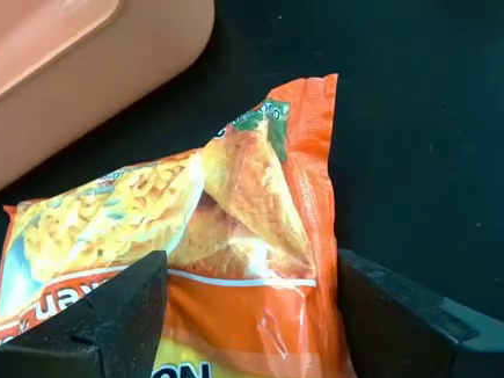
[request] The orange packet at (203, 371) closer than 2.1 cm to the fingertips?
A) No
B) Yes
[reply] A) No
